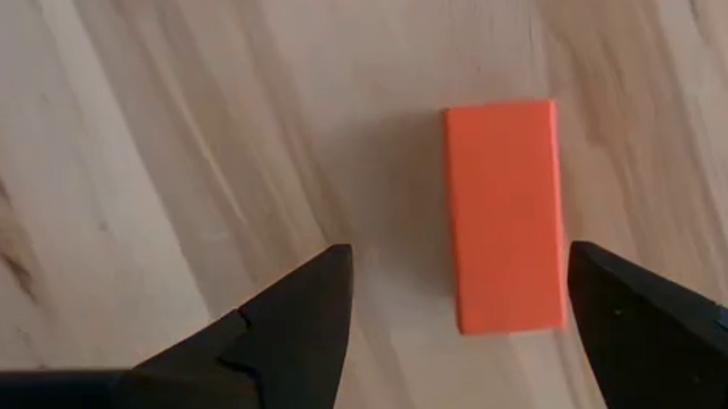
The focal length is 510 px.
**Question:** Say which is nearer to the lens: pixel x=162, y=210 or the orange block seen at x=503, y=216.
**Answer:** The orange block seen at x=503, y=216

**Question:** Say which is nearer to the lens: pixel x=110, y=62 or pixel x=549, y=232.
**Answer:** Pixel x=549, y=232

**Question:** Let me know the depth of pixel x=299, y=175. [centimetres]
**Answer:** 17.1 centimetres

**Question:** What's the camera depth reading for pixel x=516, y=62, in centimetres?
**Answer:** 15.7 centimetres

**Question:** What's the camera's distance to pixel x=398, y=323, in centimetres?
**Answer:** 17.7 centimetres

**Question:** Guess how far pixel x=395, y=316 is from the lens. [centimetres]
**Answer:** 17.6 centimetres

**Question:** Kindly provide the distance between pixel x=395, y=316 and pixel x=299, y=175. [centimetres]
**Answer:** 5.8 centimetres

